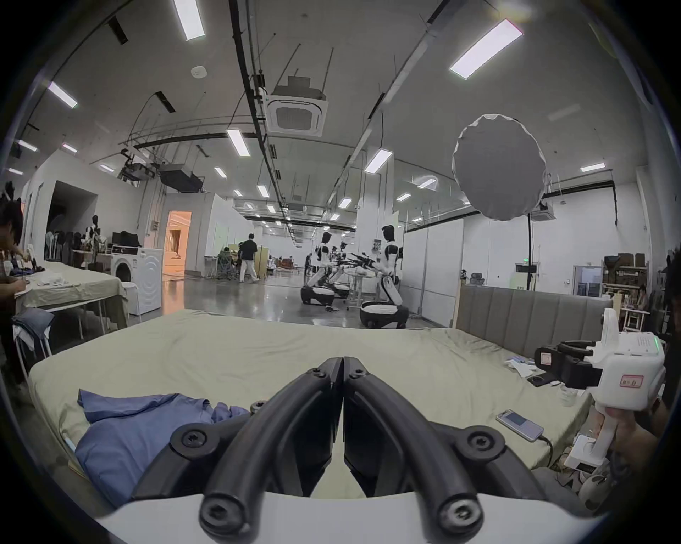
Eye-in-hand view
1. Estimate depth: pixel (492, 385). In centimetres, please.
approx. 51.8 centimetres
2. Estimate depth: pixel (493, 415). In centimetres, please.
approx. 36.0 centimetres
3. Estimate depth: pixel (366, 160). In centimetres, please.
approx. 663.3 centimetres
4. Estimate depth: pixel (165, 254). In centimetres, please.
approx. 575.1 centimetres
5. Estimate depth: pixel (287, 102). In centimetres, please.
approx. 228.6 centimetres
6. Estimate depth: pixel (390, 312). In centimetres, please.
approx. 277.7 centimetres
